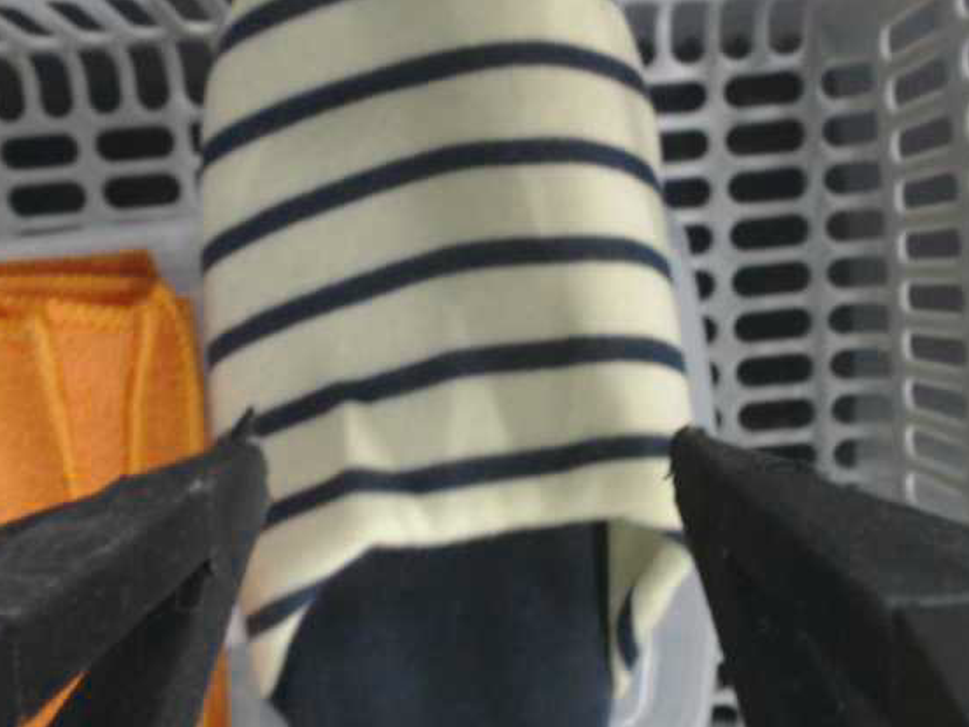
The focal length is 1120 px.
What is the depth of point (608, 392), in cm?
19.5
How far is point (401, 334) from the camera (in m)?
0.20
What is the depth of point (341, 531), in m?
0.19
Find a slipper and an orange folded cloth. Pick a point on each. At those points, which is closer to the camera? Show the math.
Slipper: at (445, 295), depth ≈ 19.6 cm
Orange folded cloth: at (57, 401), depth ≈ 24.3 cm
Compare the depths: 19.6 < 24.3
Answer: slipper
